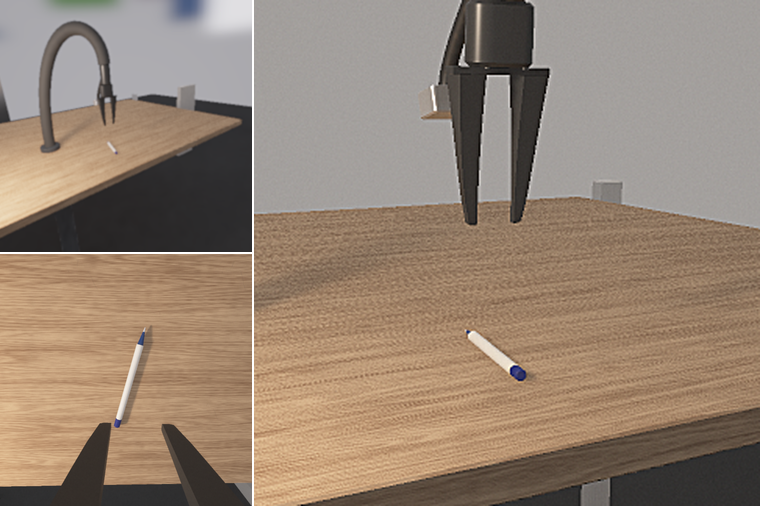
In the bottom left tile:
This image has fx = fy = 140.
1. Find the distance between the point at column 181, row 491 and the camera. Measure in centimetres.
134.8
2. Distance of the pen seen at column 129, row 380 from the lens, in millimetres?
190
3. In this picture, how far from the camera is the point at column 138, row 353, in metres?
0.180
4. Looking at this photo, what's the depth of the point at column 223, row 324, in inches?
7.1
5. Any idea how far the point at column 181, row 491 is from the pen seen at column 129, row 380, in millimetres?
1677
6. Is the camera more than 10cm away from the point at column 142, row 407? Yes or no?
Yes.
